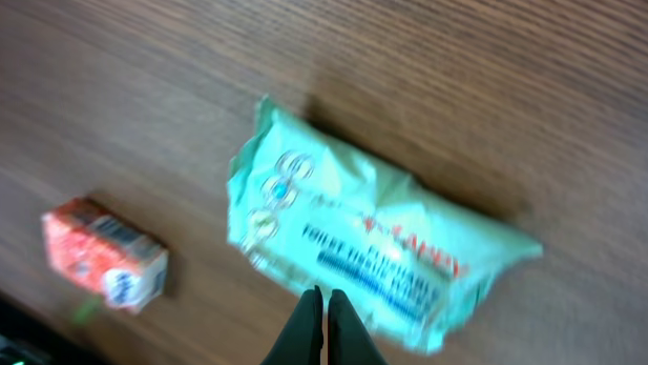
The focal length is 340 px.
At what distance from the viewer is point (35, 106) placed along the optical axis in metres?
0.21

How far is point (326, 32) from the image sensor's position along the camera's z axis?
13.2cm

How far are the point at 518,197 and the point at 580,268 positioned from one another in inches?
1.68

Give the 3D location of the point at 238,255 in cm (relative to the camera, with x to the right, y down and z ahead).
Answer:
(-5.2, 4.4, 20.8)

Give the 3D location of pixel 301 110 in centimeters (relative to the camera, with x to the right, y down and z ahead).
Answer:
(-1.0, -3.2, 15.0)

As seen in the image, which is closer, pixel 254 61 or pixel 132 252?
pixel 254 61

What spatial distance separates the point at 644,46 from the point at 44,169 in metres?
0.32

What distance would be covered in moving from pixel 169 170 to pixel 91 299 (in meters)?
0.19

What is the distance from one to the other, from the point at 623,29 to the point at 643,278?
0.323 feet

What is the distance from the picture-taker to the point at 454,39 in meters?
0.12

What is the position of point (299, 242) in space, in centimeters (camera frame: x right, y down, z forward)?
(-1.0, 2.5, 14.3)

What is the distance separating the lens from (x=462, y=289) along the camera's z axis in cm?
12.9

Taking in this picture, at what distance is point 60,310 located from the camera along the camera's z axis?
1.091 feet

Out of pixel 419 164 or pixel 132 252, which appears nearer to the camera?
pixel 419 164

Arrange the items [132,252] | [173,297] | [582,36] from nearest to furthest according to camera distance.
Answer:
[582,36] < [132,252] < [173,297]

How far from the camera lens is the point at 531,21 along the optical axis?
0.11 meters

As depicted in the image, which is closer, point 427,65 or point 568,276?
point 427,65

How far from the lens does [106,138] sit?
19.9cm

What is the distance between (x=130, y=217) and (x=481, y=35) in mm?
225

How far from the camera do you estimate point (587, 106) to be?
11.5 cm

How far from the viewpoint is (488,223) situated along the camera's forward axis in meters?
0.13

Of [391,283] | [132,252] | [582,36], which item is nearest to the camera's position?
[582,36]

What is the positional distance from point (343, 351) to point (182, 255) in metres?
0.19
